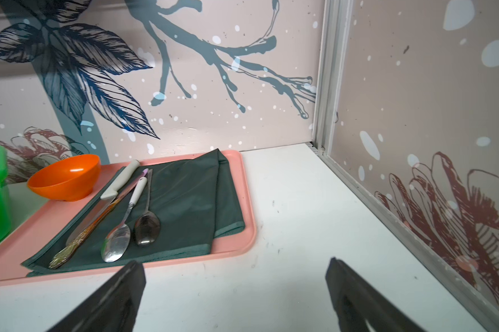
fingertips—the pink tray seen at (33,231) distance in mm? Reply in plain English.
The gap is 402 millimeters.
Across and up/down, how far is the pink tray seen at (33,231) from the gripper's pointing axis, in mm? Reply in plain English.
Go 333 millimeters left and 150 millimeters down.
